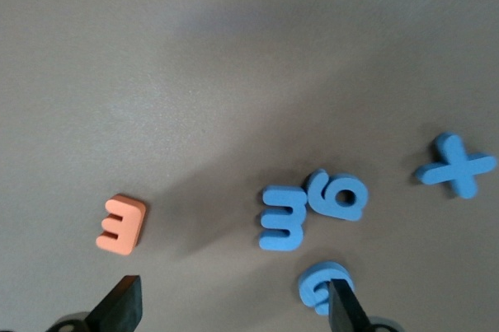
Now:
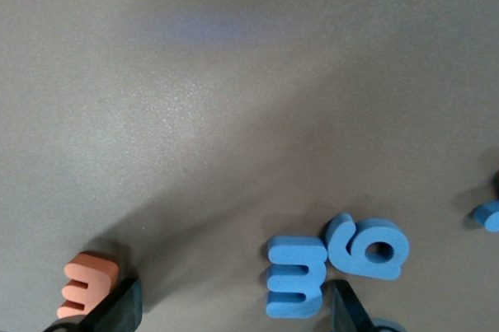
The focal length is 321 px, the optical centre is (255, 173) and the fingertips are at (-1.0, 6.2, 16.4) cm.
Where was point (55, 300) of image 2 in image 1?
[94, 232]
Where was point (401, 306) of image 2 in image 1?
[362, 244]
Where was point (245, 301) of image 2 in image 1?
[243, 238]
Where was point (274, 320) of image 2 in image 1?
[265, 252]
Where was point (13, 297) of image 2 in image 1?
[60, 230]
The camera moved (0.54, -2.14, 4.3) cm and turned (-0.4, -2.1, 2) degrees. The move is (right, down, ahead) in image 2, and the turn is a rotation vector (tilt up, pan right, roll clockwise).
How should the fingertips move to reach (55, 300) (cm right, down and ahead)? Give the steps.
In image 1: (94, 232)
Lens distortion: small
With the camera's turn undone = (94, 232) rotated by (0.4, 2.1, -2) degrees = (111, 234)
Shift in y = 234 - 300 = -66 px
Pixels from centre = 234 - 173 = 61 px
Depth = (focal length * move down - pixels from centre * move ahead) / shift = (321 * (-2.14) - 61 * 4.3) / (-66) = (-686.94 - 262.3) / (-66) = -949.24 / (-66) = 14.4 cm
Right of the camera ≈ -9.1 cm
Down from the camera ≈ 5.8 cm
From the fingertips = (right, down, depth) - fingertips = (-9.1, 5.8, 14.4) - (-1.0, 6.2, 16.4) = (-8.1, -0.4, -2.0) cm
If I closed now, would that point be between the fingertips? no
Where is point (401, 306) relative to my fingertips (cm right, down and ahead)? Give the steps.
In image 1: (362, 244)
Lens distortion: small
With the camera's turn undone = (362, 244) rotated by (0.4, 2.1, -2) degrees = (377, 239)
Shift in y = 239 - 306 = -67 px
Pixels from centre = 239 - 173 = 66 px
Depth = (focal length * move down - pixels from centre * move ahead) / shift = (321 * (-2.14) - 66 * 4.3) / (-67) = (-686.94 - 283.8) / (-67) = -970.74 / (-67) = 14.5 cm
Right of the camera = (x - centre x) * depth / focal length = (401 - 255) * 14.5 / 321 = 6.6 cm
Down from the camera = (y - centre y) * depth / focal length = (306 - 173) * 14.5 / 321 = 6.0 cm
From the fingertips = (right, down, depth) - fingertips = (6.6, 6.0, 14.5) - (-1.0, 6.2, 16.4) = (7.6, -0.2, -1.9) cm
If I closed now, would that point be between the fingertips? no
